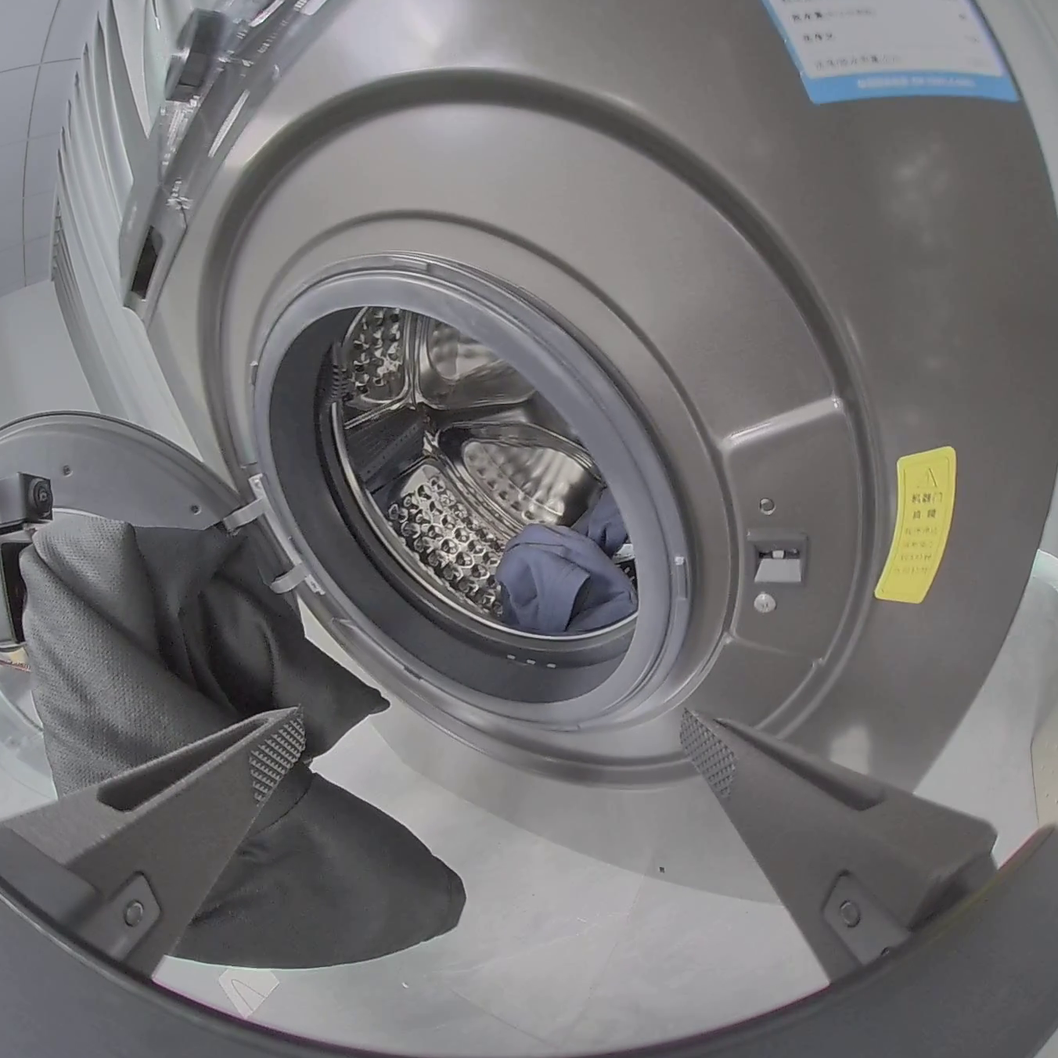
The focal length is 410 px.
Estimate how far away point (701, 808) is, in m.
0.221
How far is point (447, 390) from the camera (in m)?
0.550
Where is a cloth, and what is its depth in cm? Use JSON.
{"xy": [563, 583], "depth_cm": 33.7}
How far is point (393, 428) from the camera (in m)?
0.537
